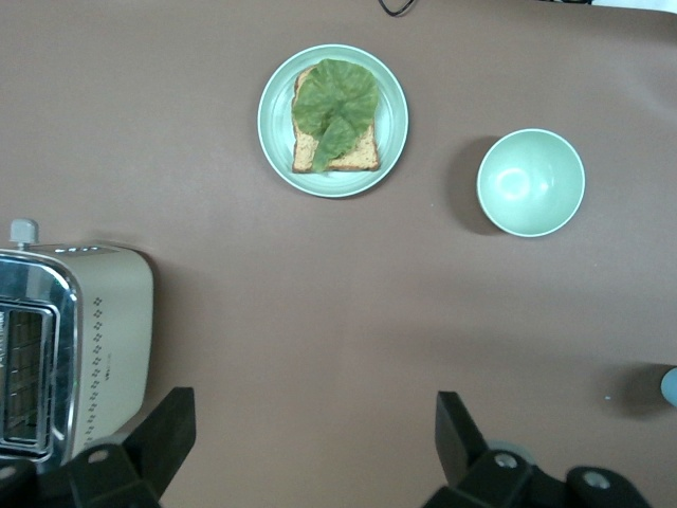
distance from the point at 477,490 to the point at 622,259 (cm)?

About 60.1 cm.

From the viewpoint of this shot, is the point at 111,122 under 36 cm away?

No.

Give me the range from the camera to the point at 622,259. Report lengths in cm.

The point at 622,259 sits about 56.7 cm away.

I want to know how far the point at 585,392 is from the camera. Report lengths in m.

Roughly 0.582 m from the viewpoint.

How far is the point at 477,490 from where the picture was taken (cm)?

Roughly 9.0 cm.

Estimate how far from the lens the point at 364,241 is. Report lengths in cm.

Maybe 57.3 cm.

